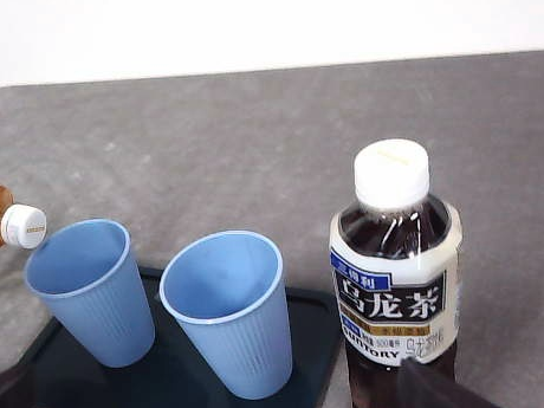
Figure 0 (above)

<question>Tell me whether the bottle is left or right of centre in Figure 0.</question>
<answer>right</answer>
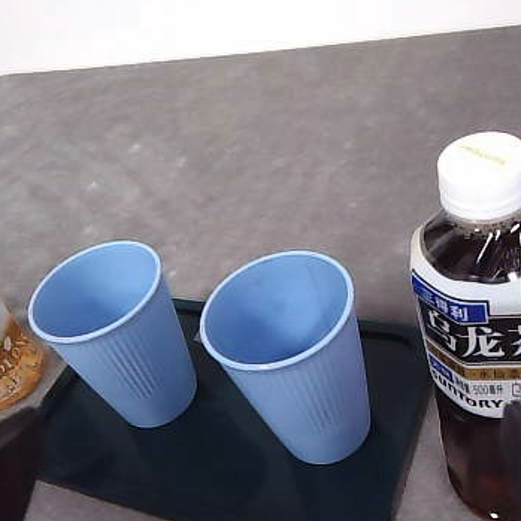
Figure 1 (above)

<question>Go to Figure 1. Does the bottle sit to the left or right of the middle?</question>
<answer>right</answer>
